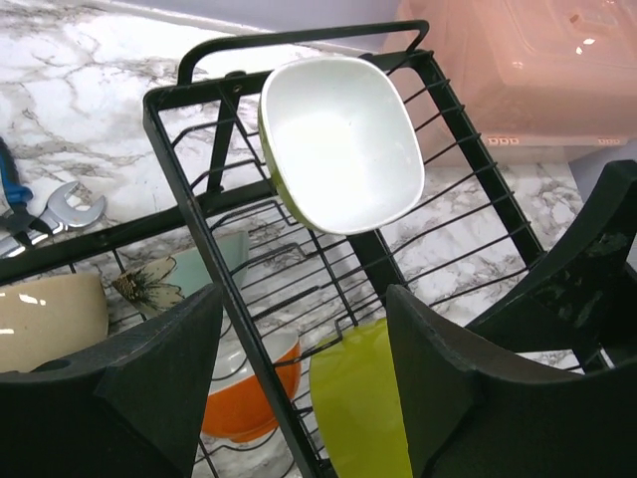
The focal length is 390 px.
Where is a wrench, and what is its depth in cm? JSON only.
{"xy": [63, 218], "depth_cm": 37.6}
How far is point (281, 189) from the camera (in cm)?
20.6
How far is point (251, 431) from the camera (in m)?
0.304
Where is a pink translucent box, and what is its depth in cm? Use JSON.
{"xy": [540, 70], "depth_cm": 42.0}
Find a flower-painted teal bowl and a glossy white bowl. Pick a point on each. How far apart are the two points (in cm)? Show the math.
Flower-painted teal bowl: at (155, 286), depth ≈ 29.4 cm
Glossy white bowl: at (341, 149), depth ≈ 25.9 cm
Gap in the image plane ≈ 16.8 cm
Depth gap = 29.4 - 25.9 = 3.5 cm
Distance = √(gap in the image plane² + depth gap²) = √(16.8² + 3.5²) = 17.2 cm
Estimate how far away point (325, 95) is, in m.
0.244
